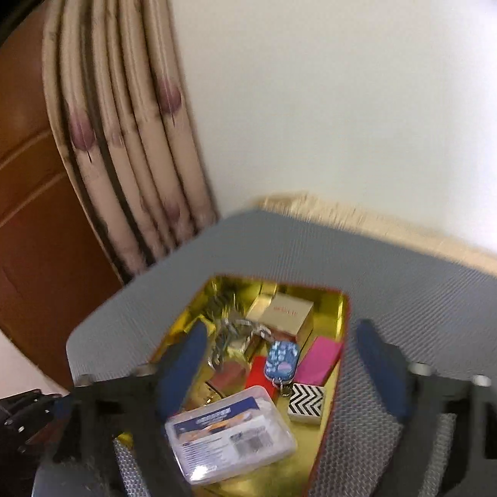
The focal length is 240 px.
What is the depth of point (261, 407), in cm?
14.1
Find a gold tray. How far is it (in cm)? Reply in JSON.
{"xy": [342, 306], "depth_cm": 25.6}
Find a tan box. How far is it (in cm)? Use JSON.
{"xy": [287, 313], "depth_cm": 24.4}
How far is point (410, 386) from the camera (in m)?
0.064
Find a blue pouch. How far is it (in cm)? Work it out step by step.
Pixel: (282, 360)
Opposite edges: (265, 359), (297, 367)
Span in the image = sqrt((297 - 265)^2 + (367 - 359)^2) = 33 px
True span ≈ 3.0 cm
Distance from the camera = focal length * true span / span in the image = 240 * 3.0 / 33 = 21.8 cm
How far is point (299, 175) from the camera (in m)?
0.531
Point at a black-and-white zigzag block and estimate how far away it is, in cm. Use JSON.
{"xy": [306, 403], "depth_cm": 17.4}
